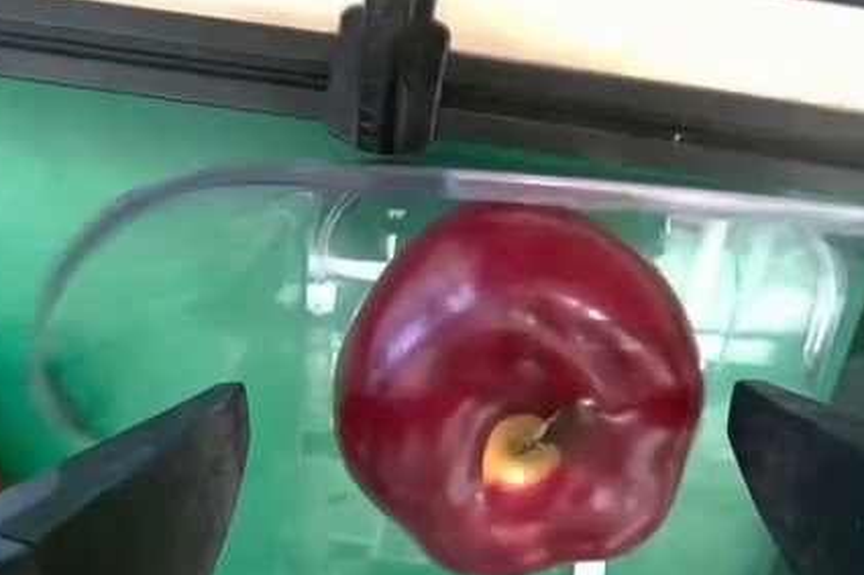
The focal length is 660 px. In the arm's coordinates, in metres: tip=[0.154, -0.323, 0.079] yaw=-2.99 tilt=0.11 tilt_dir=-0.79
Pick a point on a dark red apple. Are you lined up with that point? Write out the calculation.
Dark red apple: pixel (516, 419)
Where the gripper would land: (503, 400)
Error right in the image: about 0.003 m
Error up in the image: about -0.003 m
Image right, in the arm's axes = (cos(yaw), sin(yaw)) = (cos(-2.99), sin(-2.99)) = (-0.989, -0.151)
Image up, in the arm's axes = (-sin(yaw), cos(yaw)) = (0.151, -0.989)
Move = error right * image right + error up * image up = 0.003 * (-0.989, -0.151) + (-0.003) * (0.151, -0.989) = (-0.003, 0.003) m
Target = tip + move = (0.154, -0.323) + (-0.003, 0.003) = (0.151, -0.320) m
Length of the move = sqrt((-0.003)^2 + 0.003^2) = 0.004 m
Lined up (within 0.02 m)? 0.004 < 0.02, so yes
